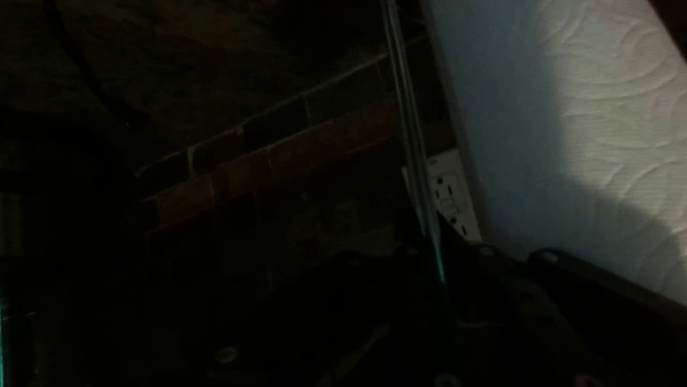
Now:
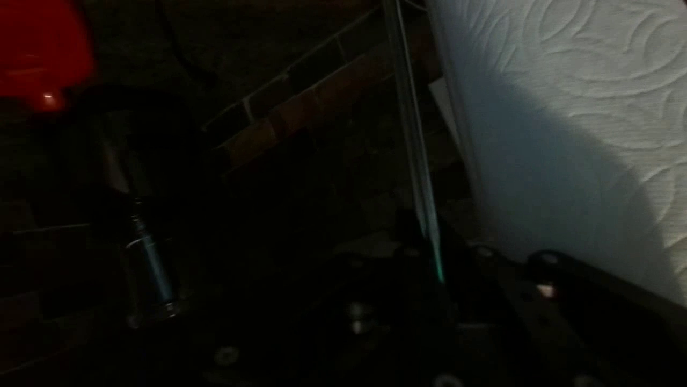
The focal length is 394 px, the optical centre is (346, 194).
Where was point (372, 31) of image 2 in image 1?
[344, 96]
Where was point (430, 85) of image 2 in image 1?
[404, 169]
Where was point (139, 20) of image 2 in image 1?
[26, 28]
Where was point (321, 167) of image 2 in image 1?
[260, 246]
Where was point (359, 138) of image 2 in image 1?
[311, 219]
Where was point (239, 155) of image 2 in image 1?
[170, 212]
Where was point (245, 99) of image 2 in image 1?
[190, 148]
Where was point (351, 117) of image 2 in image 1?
[306, 192]
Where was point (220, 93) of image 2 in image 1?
[156, 137]
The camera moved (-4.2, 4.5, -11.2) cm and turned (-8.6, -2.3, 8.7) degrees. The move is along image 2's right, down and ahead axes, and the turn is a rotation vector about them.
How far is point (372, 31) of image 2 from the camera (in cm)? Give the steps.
Same point in image 1: (344, 96)
Lens distortion: small
Corrected for the turn = (344, 96) rotated by (8.6, 2.3, -8.7) degrees = (340, 31)
Disparity in x = 340 − 372 = -32 px
Pixels from centre = 340 − 346 = -6 px
Depth = (focal length × move right − pixels from centre × move ahead) ÷ disparity = (394 × (-4.2) − (-6) × (-11.2)) ÷ (-32) = (-1654.8 − 67.2) ÷ (-32) = -1722 ÷ (-32) = 53.8 cm
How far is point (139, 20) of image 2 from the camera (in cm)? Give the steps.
Same point in image 1: (26, 28)
Lens distortion: small
Corrected for the turn = (26, 28) rotated by (8.6, 2.3, -8.7) degrees = (5, 13)
Disparity in x = 5 − 139 = -134 px
Pixels from centre = 5 − 346 = -341 px
Depth = (focal length × move right − pixels from centre × move ahead) ÷ disparity = (394 × (-4.2) − (-341) × (-11.2)) ÷ (-134) = (-1654.8 − 3819.2) ÷ (-134) = -5474 ÷ (-134) = 40.9 cm
